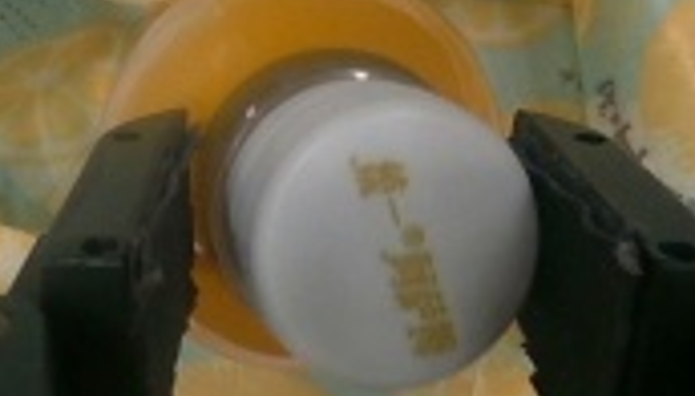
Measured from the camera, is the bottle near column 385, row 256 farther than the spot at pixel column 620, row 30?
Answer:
No
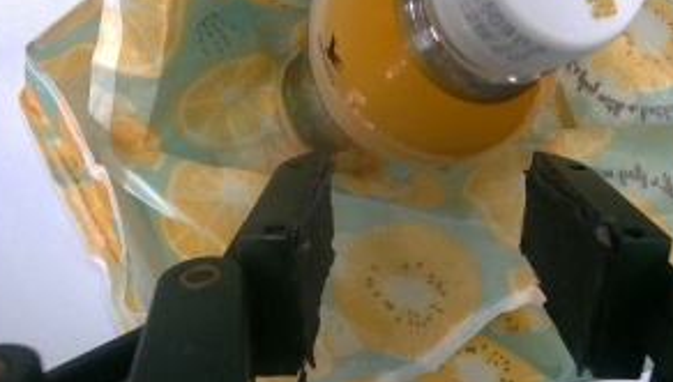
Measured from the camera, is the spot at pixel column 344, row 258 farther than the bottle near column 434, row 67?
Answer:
Yes
